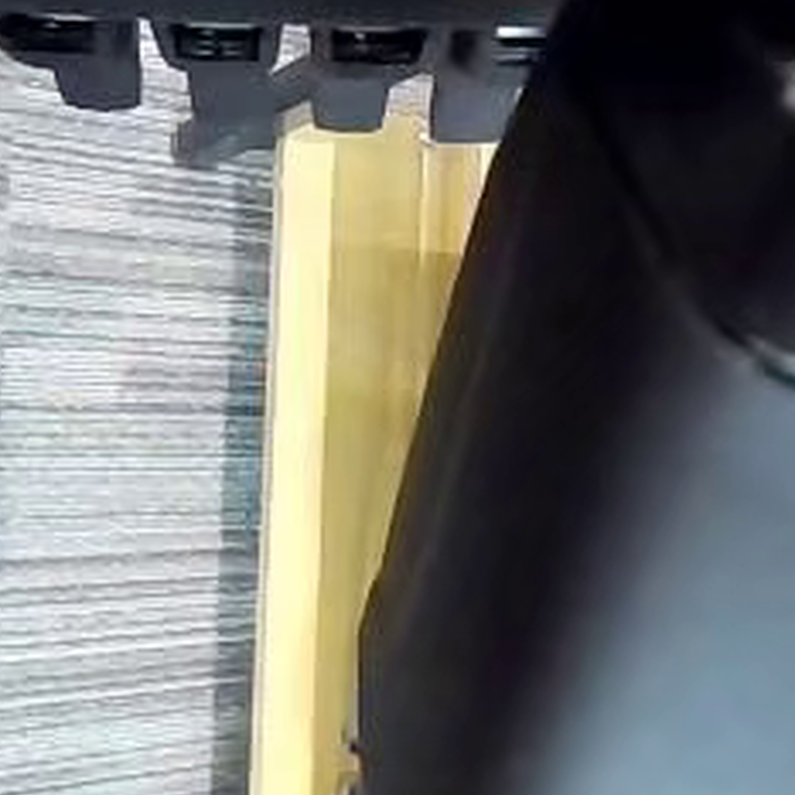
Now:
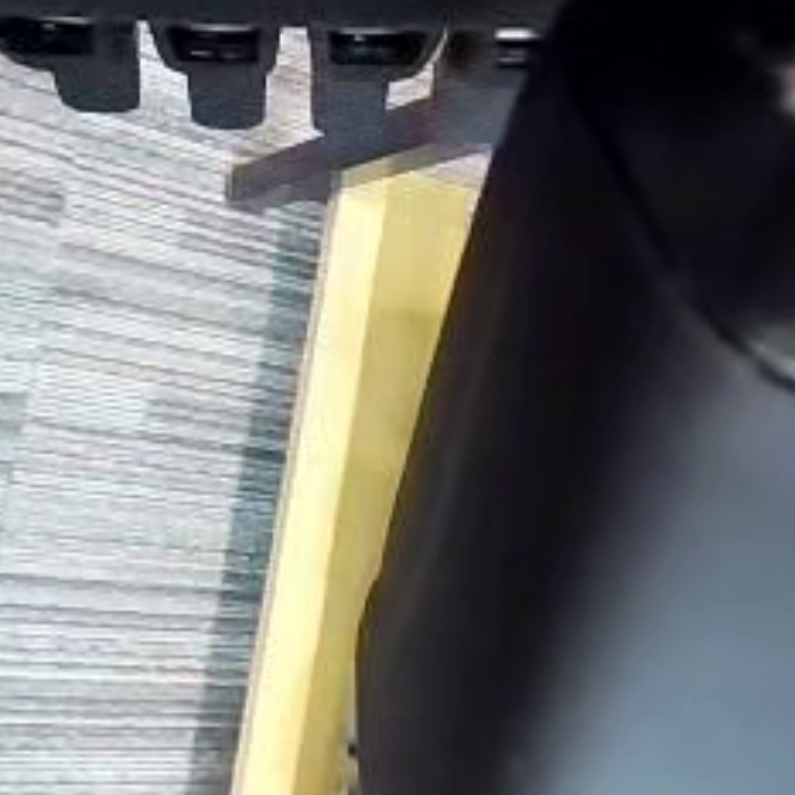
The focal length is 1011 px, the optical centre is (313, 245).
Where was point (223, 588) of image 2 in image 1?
[222, 547]
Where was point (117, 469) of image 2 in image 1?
[100, 443]
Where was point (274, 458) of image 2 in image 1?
[256, 413]
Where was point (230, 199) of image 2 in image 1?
[177, 158]
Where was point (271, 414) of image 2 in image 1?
[247, 369]
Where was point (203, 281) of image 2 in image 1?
[161, 245]
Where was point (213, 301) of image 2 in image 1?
[174, 265]
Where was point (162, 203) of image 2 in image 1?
[108, 171]
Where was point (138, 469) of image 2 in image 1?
[121, 440]
